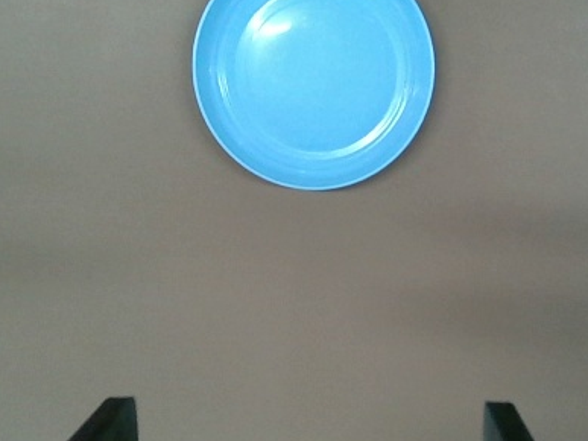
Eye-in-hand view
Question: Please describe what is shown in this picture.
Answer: A glossy blue plate, partly cut off by the top edge of the image, rests on a plain greyish-brown surface, with two dark gripper fingertips visible at the bottom.

Question: i need the depth for the blue plate at 313,66
(in inches)
Answer: 19.5

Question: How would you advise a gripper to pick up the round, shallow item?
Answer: It should grasp the item gently by its raised rim and keep it level while lifting.

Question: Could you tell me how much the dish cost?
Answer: The photo cannot reveal its price.

